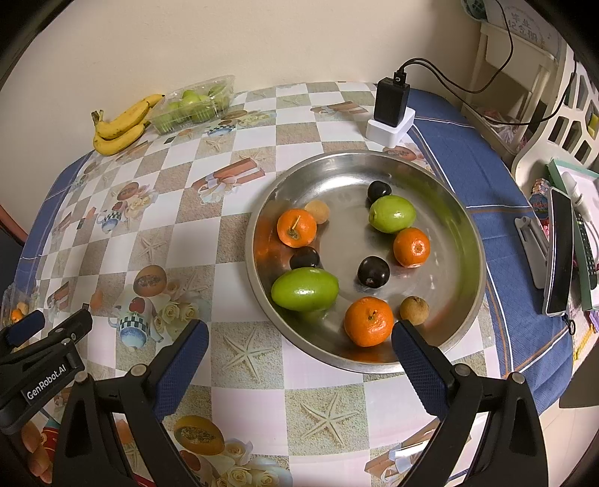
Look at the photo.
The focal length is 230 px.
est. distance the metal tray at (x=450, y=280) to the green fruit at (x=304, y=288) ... 15.0cm.
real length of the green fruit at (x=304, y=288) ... 5.3cm.
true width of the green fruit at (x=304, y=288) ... 3.4cm.
